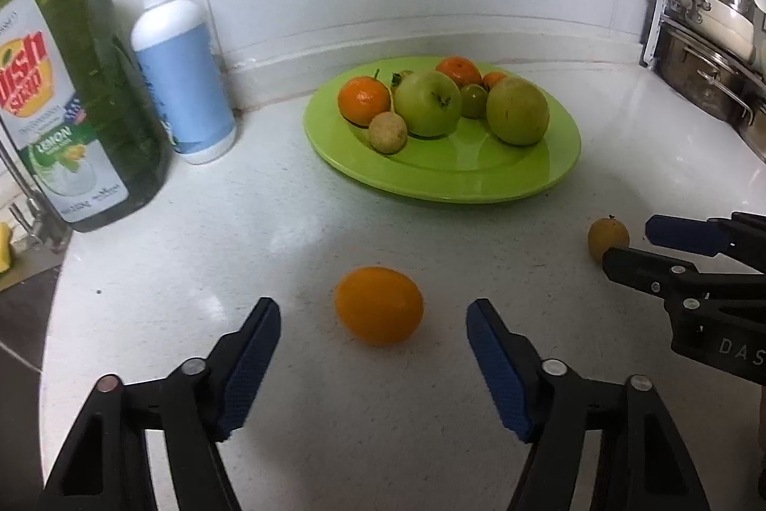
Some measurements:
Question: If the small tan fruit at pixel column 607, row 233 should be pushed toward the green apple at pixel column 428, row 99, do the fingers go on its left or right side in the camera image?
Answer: right

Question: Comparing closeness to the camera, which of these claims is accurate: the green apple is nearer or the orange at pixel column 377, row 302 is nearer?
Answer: the orange is nearer

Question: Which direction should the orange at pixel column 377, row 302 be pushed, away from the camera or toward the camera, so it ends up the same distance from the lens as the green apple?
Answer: away from the camera

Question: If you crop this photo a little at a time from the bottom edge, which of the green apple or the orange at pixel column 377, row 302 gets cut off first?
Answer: the orange

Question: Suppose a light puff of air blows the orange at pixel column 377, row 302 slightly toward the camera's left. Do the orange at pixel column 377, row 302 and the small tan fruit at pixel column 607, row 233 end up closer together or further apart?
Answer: further apart

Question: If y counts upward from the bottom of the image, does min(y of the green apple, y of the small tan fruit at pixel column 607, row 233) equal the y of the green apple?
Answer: no

